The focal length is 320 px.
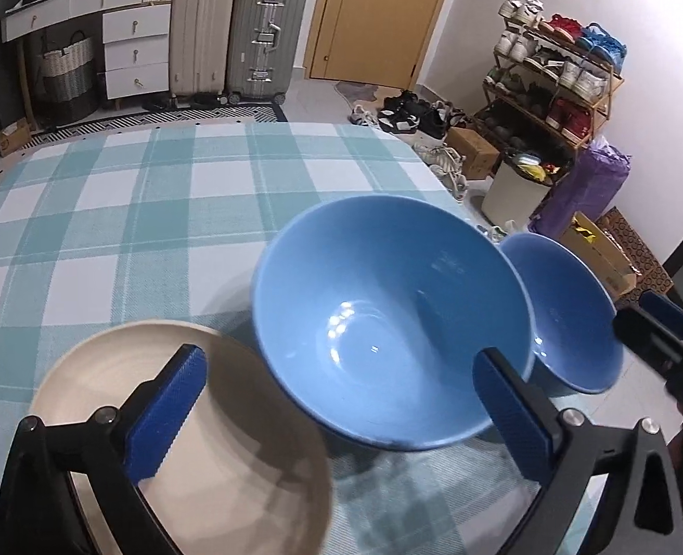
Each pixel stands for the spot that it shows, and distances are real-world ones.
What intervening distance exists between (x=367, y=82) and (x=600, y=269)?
2.405 m

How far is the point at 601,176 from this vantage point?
3.644 feet

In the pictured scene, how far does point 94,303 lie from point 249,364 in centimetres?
18.2

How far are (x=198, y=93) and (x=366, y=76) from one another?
60.60 inches

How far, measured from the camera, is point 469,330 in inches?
9.92

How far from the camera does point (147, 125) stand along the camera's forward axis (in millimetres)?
1389

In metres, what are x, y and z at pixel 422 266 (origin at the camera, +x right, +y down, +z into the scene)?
(0.072, -0.010, 0.281)

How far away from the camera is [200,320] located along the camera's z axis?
27.7 centimetres

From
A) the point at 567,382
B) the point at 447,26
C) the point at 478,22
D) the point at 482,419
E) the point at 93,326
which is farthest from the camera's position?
the point at 447,26

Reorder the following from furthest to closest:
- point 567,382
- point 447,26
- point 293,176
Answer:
1. point 447,26
2. point 293,176
3. point 567,382

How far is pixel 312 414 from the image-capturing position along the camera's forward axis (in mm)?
148

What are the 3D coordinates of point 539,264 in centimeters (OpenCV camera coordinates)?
(22.6, -1.1, 31.7)

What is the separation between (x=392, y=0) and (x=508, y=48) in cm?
116.1

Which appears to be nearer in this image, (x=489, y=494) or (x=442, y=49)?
(x=489, y=494)

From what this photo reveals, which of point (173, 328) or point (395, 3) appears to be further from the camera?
point (395, 3)

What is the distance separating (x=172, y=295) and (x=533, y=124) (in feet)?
6.948

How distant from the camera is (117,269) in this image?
10.97 inches

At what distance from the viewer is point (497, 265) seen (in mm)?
239

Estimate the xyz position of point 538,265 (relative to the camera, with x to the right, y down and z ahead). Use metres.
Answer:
(0.225, -0.010, 0.317)

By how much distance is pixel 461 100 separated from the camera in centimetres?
225.1

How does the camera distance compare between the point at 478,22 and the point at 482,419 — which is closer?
the point at 482,419

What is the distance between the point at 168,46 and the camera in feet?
3.938

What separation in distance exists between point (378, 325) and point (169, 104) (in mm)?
1955
